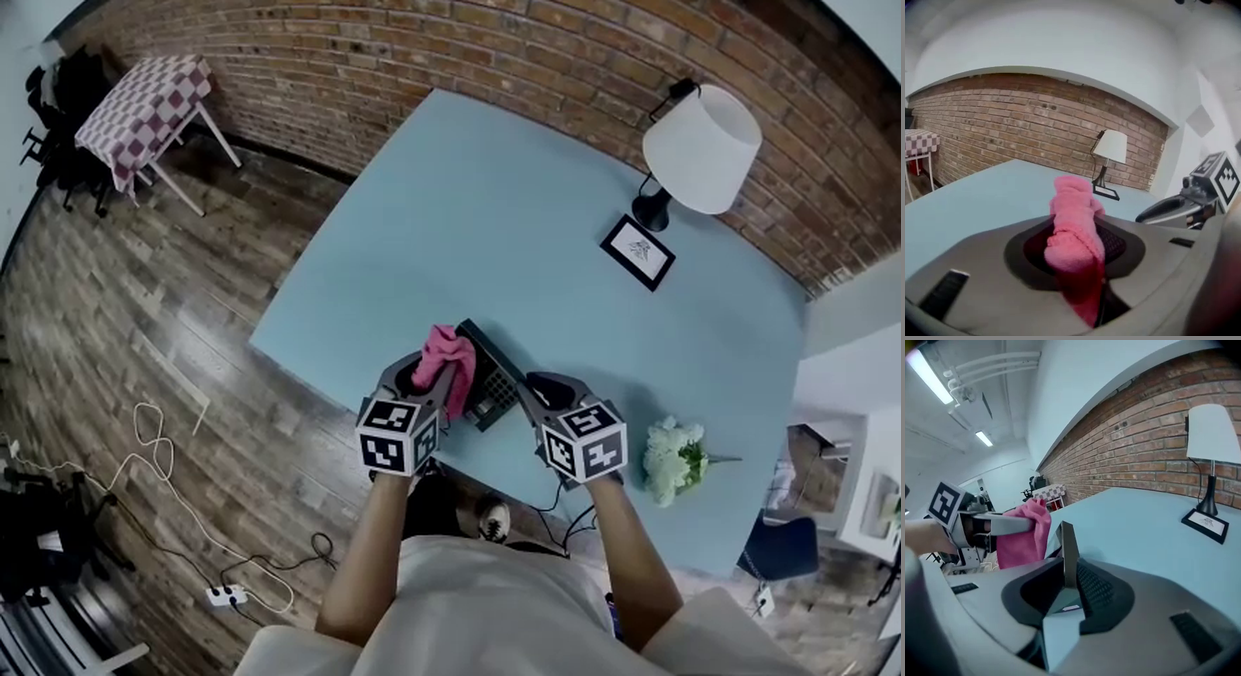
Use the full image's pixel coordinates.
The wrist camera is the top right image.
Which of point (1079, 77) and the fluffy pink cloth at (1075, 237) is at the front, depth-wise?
the fluffy pink cloth at (1075, 237)
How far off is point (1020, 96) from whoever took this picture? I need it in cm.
59.6 centimetres
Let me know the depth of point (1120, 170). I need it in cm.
78.1 centimetres
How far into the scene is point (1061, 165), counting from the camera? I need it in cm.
73.9 centimetres
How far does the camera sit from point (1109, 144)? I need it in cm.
54.2 centimetres
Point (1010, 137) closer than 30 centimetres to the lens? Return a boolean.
false
